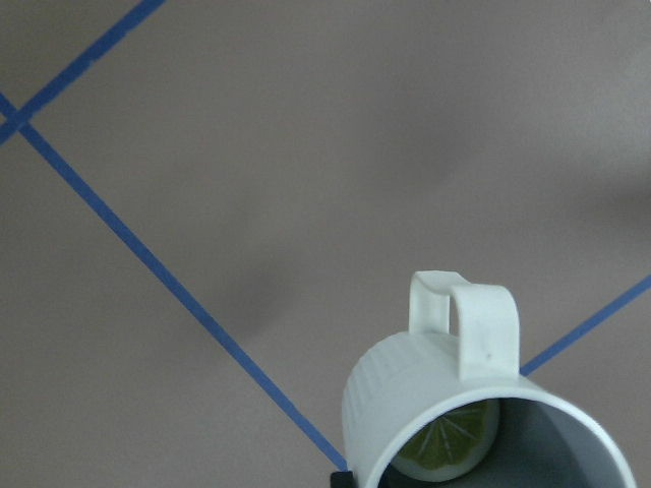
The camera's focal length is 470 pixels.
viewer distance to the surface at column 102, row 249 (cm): 34.7
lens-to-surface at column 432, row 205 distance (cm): 35.5
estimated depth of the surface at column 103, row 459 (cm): 38.7
